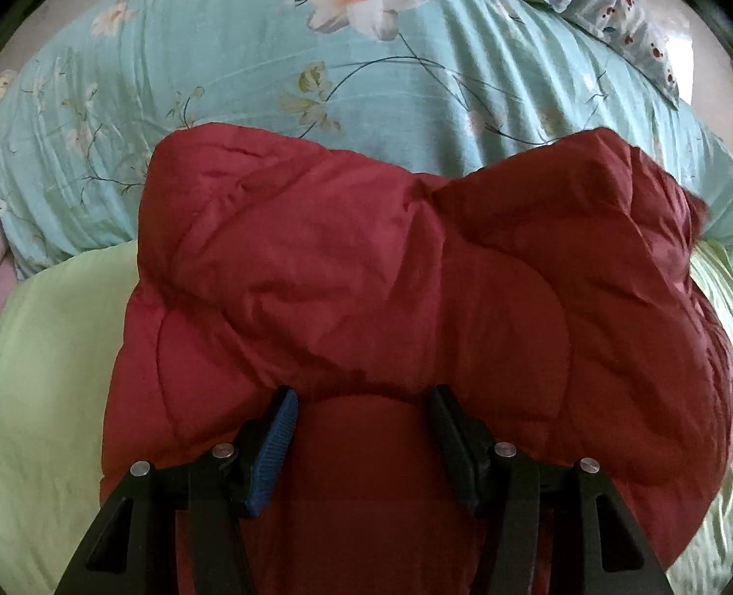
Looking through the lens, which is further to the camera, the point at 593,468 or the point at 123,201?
the point at 123,201

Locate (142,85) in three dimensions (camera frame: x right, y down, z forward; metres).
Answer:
(-0.200, -0.195, 0.169)

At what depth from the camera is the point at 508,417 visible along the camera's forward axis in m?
0.10

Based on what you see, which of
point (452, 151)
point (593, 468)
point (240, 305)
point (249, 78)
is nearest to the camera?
point (593, 468)

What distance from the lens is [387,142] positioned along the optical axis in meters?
0.24

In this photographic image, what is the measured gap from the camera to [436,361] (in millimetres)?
121

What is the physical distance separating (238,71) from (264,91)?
0.098ft

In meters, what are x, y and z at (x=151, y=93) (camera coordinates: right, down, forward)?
(-0.190, -0.184, 0.176)

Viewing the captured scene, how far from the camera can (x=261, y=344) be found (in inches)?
4.62

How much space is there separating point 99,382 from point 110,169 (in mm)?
220

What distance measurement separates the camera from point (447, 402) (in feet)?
0.31

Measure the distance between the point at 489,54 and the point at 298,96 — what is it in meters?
0.18

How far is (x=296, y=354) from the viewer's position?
0.12 m

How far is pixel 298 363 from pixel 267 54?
22.5cm

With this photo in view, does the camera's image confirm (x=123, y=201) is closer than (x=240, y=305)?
No

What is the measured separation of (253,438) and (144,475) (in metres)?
0.04

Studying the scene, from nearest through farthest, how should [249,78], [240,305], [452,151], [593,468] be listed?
[593,468] < [240,305] < [249,78] < [452,151]

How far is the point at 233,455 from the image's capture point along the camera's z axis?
0.07 metres

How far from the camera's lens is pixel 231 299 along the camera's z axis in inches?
4.59

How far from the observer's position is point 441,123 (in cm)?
22.9

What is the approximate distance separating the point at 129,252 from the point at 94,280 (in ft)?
0.22

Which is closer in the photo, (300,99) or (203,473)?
(203,473)

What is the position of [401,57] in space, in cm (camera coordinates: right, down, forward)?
(2.9, -18.7, 18.4)
